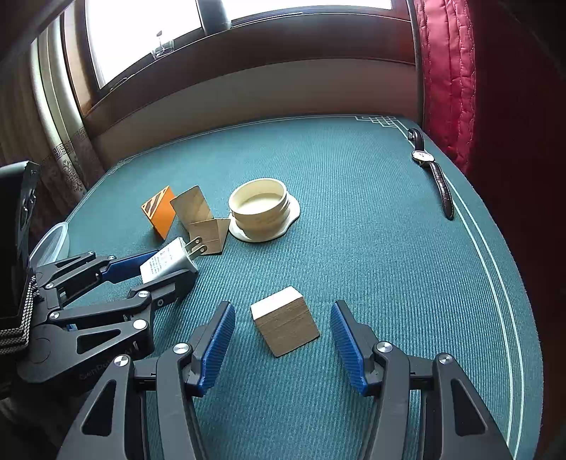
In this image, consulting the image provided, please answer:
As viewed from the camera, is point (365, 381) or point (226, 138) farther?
point (226, 138)

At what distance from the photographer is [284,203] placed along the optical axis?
0.542 ft

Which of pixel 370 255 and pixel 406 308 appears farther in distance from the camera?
pixel 370 255

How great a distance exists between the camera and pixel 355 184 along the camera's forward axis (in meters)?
0.199

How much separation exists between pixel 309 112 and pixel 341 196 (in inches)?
12.04

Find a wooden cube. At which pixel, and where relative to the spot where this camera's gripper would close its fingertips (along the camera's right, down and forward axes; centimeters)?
[284,320], offset (-0.1, 0.1, -1.9)

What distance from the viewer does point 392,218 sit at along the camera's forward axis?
0.162 meters

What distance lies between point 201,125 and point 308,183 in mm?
424

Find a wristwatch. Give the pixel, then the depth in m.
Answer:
(436, 173), 0.170 m

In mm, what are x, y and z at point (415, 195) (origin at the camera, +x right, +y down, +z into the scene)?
(124, -51, 176)

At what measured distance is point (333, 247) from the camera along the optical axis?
154 mm

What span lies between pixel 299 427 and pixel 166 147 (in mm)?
546

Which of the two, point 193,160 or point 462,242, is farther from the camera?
point 193,160

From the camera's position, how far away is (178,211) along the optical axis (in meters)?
0.172

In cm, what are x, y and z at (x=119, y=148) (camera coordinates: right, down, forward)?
(-56.5, -34.2, 52.7)

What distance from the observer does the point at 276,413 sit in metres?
0.091

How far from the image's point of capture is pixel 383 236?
0.153 metres

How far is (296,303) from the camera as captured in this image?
0.110 m

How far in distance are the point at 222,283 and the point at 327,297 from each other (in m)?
0.074
